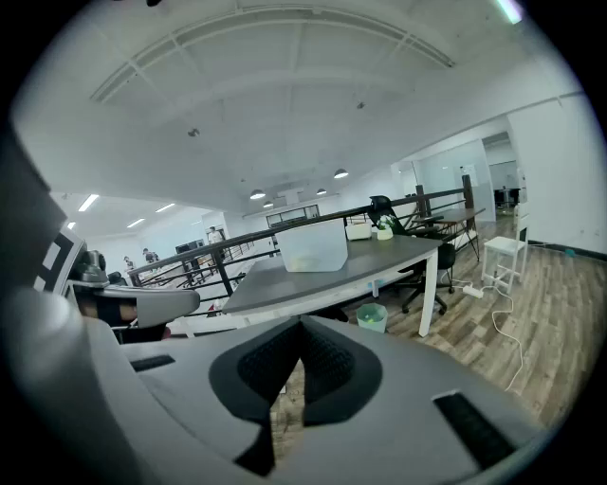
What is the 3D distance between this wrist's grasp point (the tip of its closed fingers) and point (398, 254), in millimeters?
747

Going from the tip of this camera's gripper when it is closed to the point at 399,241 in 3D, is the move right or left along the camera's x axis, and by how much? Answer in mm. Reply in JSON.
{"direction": "right", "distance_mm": 661}

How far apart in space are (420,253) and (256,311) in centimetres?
81.1

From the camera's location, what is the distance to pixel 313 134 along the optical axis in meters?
3.276

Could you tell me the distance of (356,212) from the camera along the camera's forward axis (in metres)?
1.446

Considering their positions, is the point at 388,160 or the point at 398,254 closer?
the point at 398,254

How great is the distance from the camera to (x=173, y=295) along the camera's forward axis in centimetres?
10.9

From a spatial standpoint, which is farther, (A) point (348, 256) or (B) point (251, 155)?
(B) point (251, 155)

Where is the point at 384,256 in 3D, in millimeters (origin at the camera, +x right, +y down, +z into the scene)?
(426, 78, 685)

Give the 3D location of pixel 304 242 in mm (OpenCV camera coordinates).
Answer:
(10, 3, 689)

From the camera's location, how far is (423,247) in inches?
25.28

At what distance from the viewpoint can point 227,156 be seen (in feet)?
9.806

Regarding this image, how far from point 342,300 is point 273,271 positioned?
2.797 feet

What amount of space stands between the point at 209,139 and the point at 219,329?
3237 mm

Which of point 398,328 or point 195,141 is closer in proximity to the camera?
point 398,328

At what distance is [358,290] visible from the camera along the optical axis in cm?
144.8

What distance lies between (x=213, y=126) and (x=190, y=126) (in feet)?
1.855

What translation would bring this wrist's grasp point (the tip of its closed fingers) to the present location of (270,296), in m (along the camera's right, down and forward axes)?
(-0.120, 0.164, 0.434)

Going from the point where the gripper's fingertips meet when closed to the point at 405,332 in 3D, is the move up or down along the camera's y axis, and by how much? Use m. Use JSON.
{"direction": "down", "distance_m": 0.666}

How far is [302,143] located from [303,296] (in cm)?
422.0

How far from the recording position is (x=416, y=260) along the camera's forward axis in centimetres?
62.6

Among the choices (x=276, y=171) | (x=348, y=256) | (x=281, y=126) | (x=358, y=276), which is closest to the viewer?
(x=358, y=276)

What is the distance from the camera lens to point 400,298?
49.68 inches

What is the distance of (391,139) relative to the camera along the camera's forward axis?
9.975 feet

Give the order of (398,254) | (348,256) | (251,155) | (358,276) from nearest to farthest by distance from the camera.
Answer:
1. (358,276)
2. (398,254)
3. (348,256)
4. (251,155)

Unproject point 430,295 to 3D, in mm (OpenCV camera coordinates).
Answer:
(819, 347, 710)

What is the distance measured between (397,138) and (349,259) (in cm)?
412.9
